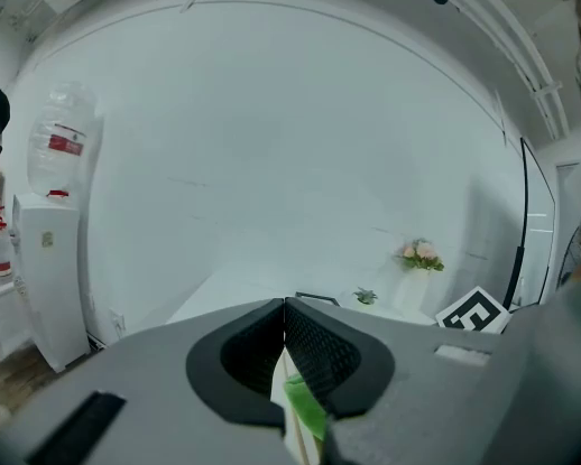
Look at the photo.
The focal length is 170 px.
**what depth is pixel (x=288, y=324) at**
103 mm.

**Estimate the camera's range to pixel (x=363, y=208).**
615 mm.

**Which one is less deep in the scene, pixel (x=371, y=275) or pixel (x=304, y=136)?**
Pixel (x=304, y=136).

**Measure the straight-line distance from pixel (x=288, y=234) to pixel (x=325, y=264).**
181 mm.

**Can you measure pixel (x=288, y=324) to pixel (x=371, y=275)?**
654 mm.

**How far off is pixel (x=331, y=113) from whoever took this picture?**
559 mm.

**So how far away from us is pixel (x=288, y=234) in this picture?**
599 mm.

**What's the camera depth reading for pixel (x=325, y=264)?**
628 mm.

